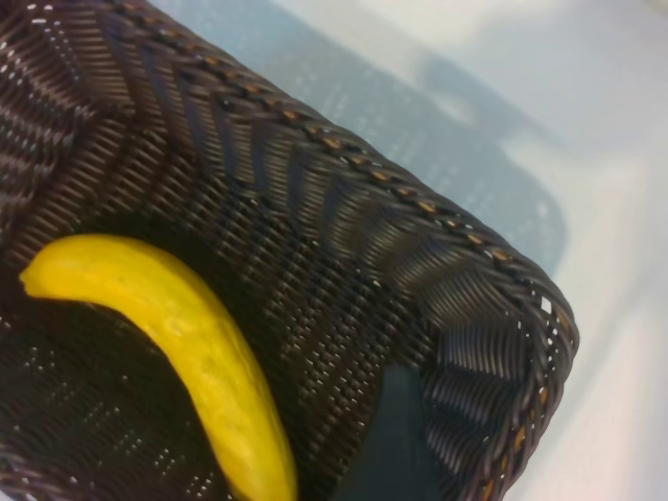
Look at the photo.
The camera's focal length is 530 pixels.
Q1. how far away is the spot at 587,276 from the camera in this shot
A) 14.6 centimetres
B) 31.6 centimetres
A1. B

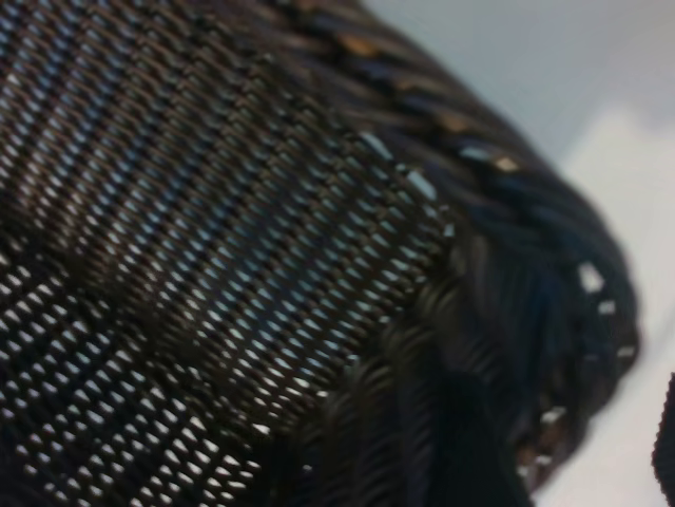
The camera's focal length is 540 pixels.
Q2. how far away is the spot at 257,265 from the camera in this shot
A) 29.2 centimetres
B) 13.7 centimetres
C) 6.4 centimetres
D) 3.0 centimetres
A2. A

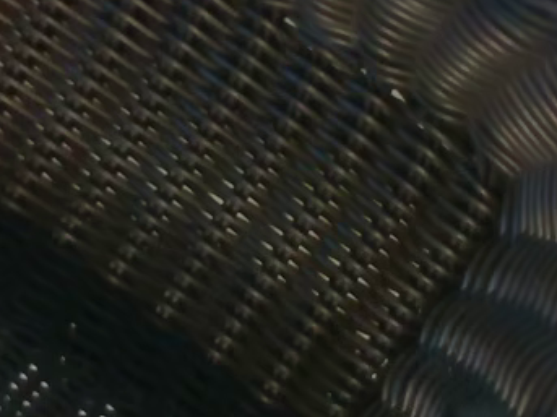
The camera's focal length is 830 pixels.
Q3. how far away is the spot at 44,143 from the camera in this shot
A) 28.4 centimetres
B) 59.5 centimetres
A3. A

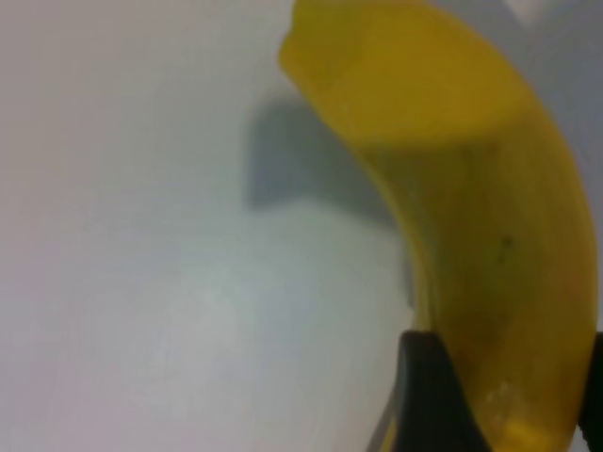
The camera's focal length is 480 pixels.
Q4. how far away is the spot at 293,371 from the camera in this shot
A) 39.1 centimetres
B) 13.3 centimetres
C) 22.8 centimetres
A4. B

